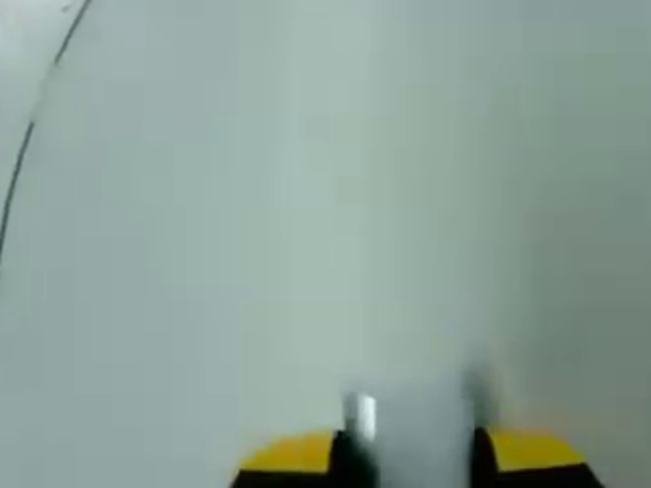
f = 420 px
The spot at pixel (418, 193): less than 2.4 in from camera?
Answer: no
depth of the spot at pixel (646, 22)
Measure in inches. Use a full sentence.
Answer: The distance between the lens and the spot at pixel (646, 22) is 5.5 in.
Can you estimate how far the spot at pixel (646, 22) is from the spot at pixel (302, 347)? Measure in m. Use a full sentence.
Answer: The direct distance between the spot at pixel (302, 347) and the spot at pixel (646, 22) works out to 0.227 m.
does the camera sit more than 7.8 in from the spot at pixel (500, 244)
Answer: no
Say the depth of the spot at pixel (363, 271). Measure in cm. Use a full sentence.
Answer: The distance from the camera to the spot at pixel (363, 271) is 15.0 cm.
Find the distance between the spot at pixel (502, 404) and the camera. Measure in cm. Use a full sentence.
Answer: The z-distance from the camera to the spot at pixel (502, 404) is 12.4 cm.
